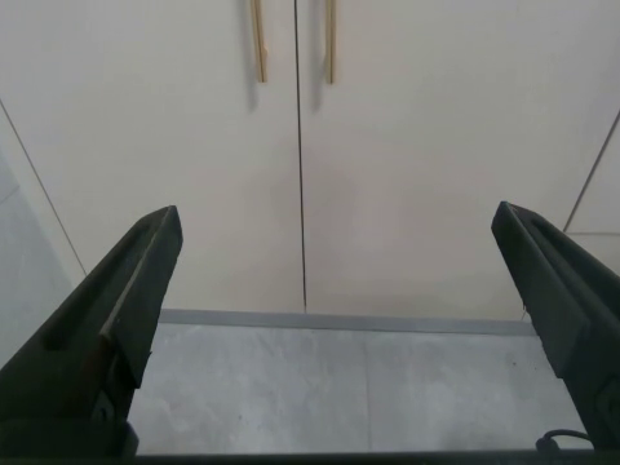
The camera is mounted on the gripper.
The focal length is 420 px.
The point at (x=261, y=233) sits 27 inches from the camera.
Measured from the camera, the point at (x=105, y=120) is 22 inches away.
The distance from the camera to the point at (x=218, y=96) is 21 inches.
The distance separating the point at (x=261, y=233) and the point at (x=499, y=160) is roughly 15 inches.
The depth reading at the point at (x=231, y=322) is 35 inches.
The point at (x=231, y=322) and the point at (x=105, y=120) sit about 19 inches from each other.
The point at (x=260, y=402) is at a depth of 31 inches.
